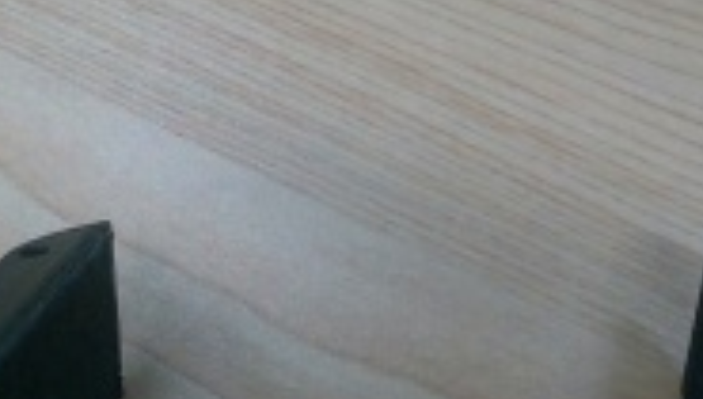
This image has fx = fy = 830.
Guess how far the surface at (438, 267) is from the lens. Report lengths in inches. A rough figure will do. 4 inches
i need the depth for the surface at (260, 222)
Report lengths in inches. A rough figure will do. 5 inches
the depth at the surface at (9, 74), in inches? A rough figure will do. 5 inches
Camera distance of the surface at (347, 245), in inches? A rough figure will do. 4 inches
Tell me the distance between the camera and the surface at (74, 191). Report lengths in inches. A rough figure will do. 5 inches
